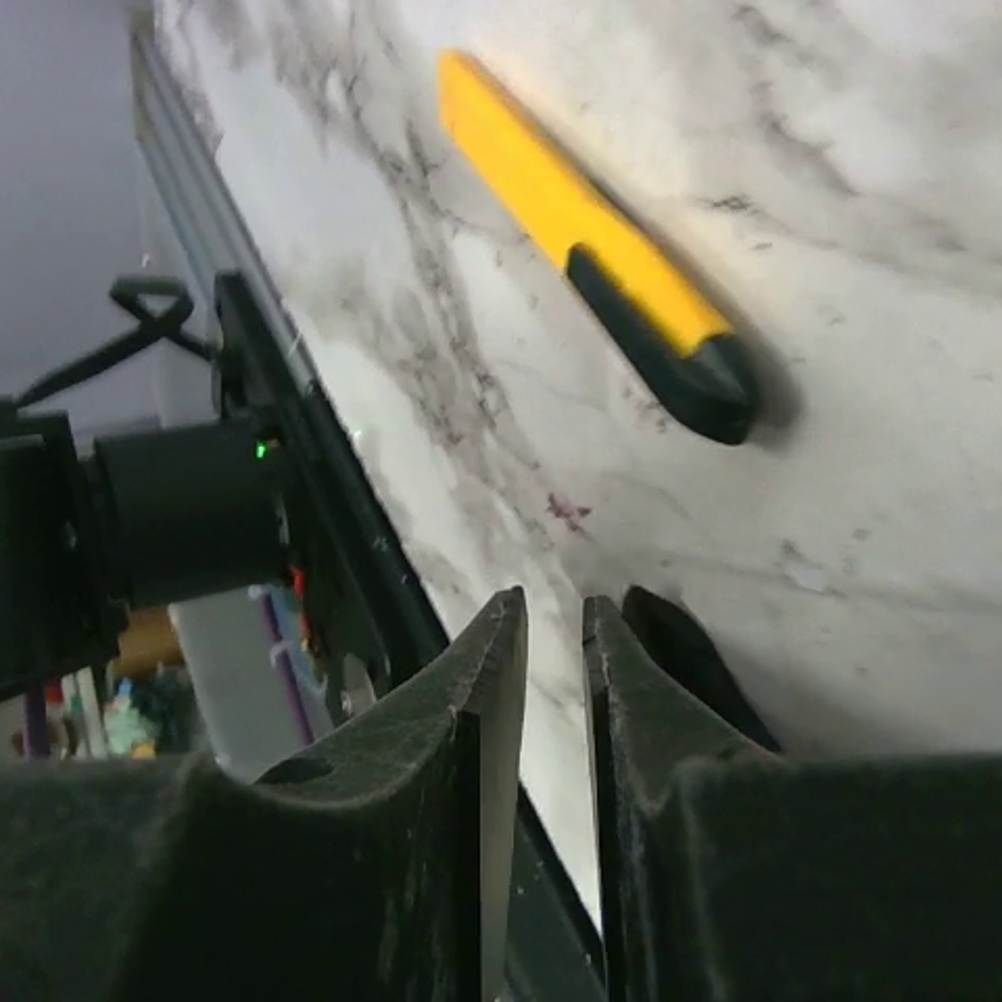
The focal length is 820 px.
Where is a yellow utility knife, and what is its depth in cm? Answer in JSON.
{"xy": [679, 343], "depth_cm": 10.5}
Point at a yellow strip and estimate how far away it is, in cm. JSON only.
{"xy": [545, 193], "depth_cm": 12.5}
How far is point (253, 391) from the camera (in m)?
0.317
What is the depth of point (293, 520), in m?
0.286
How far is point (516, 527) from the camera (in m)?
0.176
